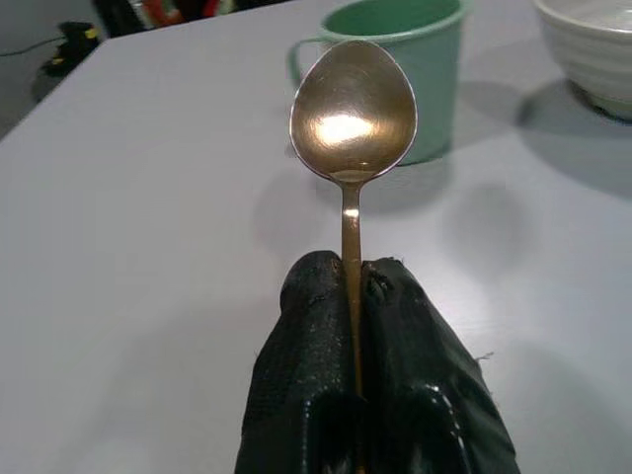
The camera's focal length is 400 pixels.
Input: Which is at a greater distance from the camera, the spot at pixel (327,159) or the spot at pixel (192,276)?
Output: the spot at pixel (192,276)
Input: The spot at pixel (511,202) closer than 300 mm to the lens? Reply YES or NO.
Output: YES
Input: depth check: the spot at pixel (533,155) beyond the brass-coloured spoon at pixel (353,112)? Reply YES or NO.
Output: YES
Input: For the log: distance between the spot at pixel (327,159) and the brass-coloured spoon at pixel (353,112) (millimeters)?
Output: 18 mm
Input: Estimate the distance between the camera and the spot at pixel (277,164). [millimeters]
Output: 281 mm
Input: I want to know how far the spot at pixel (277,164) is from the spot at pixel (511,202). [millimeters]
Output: 151 mm
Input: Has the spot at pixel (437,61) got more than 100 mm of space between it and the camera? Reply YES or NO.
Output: YES
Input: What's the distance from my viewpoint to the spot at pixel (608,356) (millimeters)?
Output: 154 mm
